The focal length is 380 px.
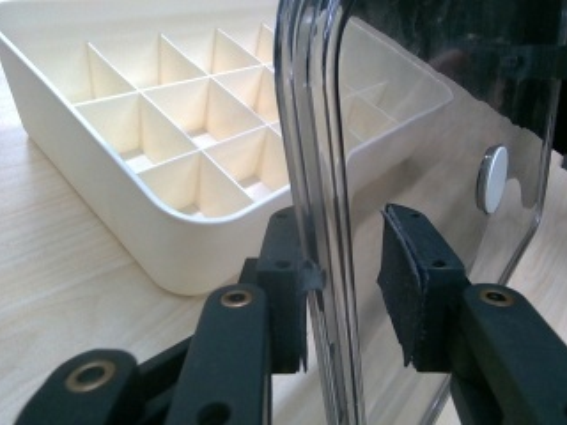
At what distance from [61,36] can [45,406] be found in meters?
0.274

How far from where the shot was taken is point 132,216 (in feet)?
0.627

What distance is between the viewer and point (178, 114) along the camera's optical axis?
0.941ft

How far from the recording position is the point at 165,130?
0.818 ft

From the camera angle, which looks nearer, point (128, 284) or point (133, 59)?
point (128, 284)

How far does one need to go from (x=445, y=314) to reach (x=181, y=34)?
1.056 feet

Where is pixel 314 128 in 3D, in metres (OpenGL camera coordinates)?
(0.006, 0.016, -0.071)

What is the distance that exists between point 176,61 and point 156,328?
20.6cm

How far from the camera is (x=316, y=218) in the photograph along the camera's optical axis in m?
0.075

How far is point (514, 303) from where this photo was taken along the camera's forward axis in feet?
0.210

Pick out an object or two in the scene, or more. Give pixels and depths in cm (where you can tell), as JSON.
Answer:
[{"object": "lid", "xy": [427, 107]}, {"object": "tray", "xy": [110, 167], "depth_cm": 18.0}]

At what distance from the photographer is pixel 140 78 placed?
12.48 inches

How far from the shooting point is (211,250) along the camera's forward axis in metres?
0.182

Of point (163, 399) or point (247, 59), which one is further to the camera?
point (247, 59)

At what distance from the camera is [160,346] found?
0.201m

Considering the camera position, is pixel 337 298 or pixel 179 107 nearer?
pixel 337 298

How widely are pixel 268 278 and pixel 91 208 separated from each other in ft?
0.652

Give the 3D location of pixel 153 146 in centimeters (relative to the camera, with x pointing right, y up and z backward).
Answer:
(-8.8, 4.5, -26.7)
